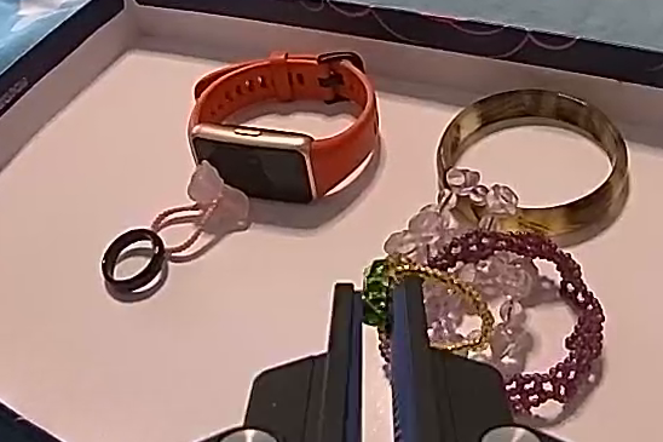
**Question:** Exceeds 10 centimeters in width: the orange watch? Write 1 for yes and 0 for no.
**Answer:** 0

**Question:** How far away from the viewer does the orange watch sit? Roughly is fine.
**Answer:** 23 centimeters

